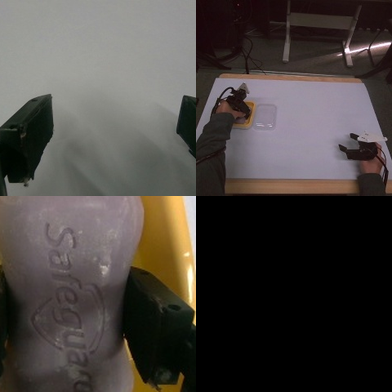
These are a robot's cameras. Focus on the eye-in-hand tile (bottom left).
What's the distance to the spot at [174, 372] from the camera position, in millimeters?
83 mm
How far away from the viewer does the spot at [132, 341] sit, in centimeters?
9.2 cm
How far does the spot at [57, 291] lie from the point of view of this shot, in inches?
3.0 in
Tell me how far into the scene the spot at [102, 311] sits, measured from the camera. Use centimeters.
8.2 cm
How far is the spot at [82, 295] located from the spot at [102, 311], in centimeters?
0.8 cm
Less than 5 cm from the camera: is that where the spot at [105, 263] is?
No
